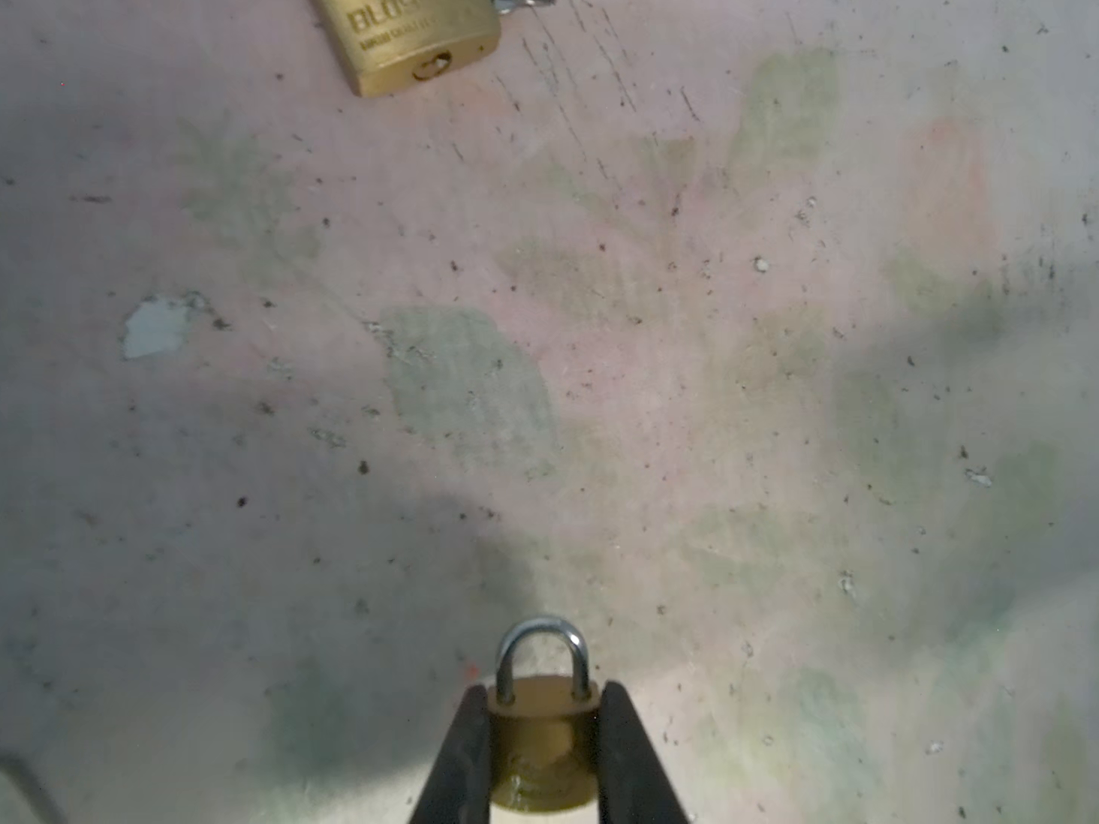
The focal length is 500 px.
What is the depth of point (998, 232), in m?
0.166
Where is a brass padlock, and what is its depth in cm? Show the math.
Position in the image: (542, 709)
Edge pixels: (489, 714), (597, 714)
Size in pixels = 597 - 489 = 108 px
True size ≈ 1.8 cm
Distance = focal length · true size / size in pixels = 500 · 1.8 / 108 = 8.3 cm
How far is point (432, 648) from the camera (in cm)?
11.5
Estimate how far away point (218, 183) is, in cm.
10.6
